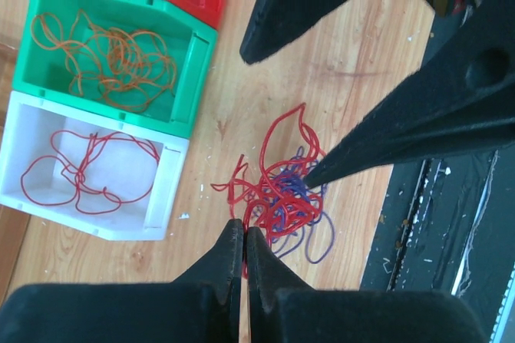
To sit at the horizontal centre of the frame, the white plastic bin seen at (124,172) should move right.
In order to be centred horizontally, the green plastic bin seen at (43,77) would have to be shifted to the right.
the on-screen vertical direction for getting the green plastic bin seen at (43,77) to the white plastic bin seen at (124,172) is down
